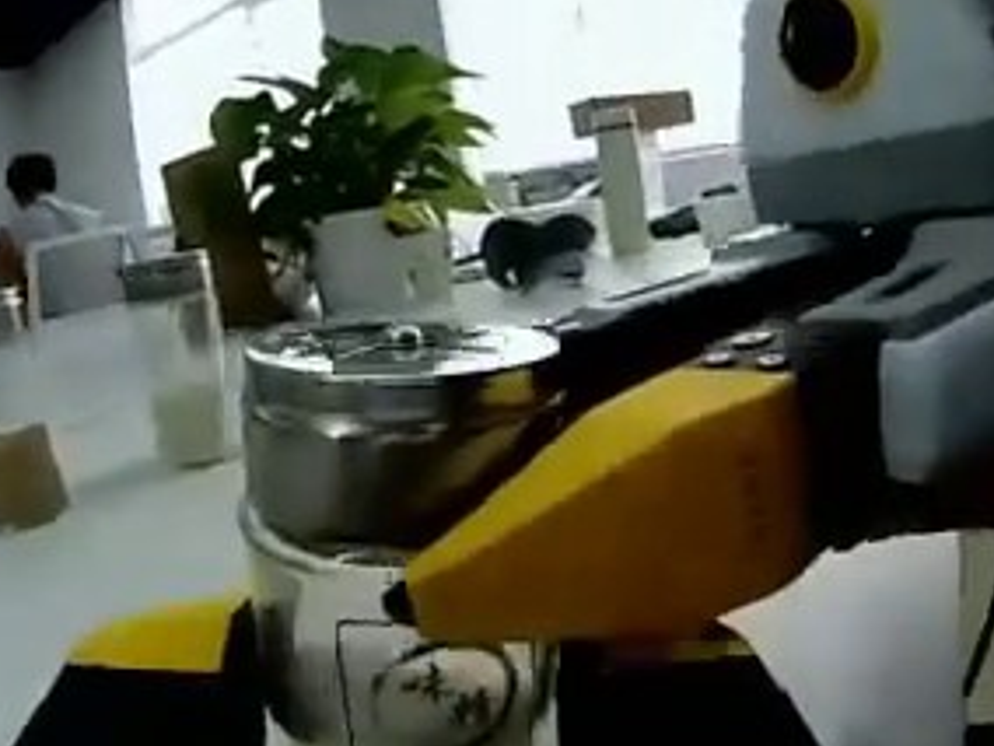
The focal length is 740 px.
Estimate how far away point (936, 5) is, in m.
0.11
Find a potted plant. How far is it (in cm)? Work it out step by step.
Pixel: (348, 162)
Edges: (261, 227), (477, 119)
Size in pixels = √((477 − 261)² + (227 − 119)²) = 241 px
True size ≈ 31.8 cm
Distance = focal length × true size ÷ size in pixels = 740 × 31.8 ÷ 241 = 97.6 cm
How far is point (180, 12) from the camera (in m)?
3.79
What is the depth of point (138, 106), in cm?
412.9
